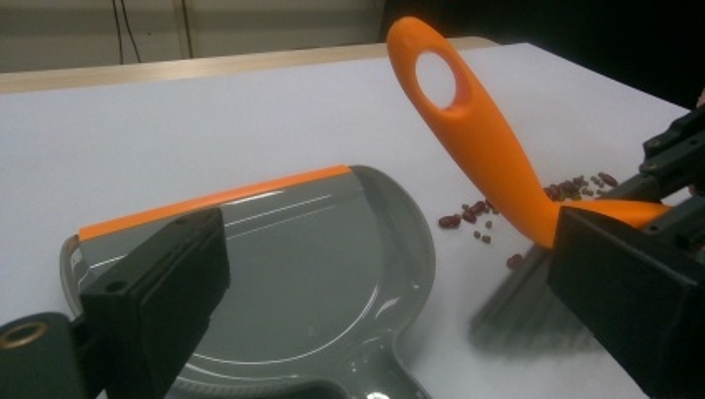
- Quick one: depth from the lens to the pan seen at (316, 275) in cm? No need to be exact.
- 20 cm
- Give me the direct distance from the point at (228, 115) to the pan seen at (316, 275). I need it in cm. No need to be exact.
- 19 cm
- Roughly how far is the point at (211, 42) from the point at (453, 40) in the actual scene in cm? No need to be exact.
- 107 cm
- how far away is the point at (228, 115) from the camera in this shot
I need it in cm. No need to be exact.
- 32 cm
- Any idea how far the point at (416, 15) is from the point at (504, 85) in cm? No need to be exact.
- 115 cm
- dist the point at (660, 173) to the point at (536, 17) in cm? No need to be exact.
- 100 cm
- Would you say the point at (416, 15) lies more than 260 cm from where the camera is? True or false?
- False
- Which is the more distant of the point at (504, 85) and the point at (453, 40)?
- The point at (453, 40)
